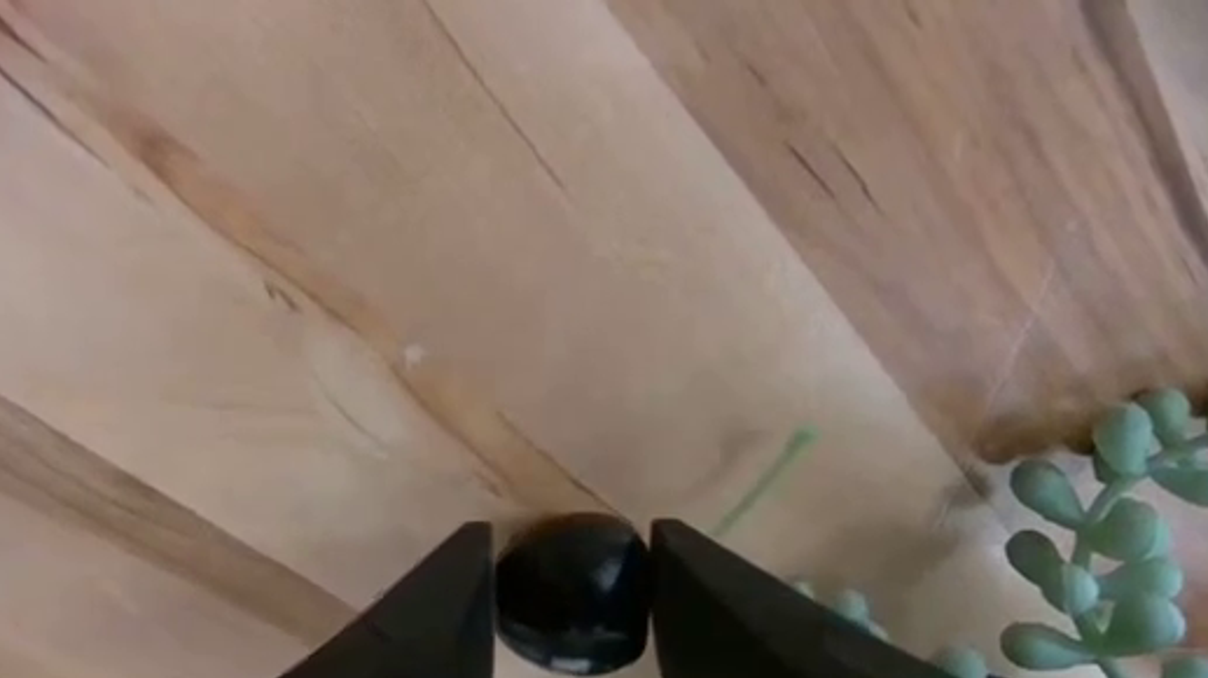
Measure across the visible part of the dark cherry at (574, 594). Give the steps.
Real size ≈ 2.4 cm
Edge pixels: (574, 515), (574, 674)
Size in pixels = 674 - 515 = 159 px
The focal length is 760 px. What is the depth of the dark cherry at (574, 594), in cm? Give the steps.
Distance from the camera = focal length · real size / size in pixels = 760 · 2.4 / 159 = 11.5 cm
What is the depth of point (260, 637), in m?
0.13
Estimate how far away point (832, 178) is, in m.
0.10
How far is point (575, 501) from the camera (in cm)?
12.2
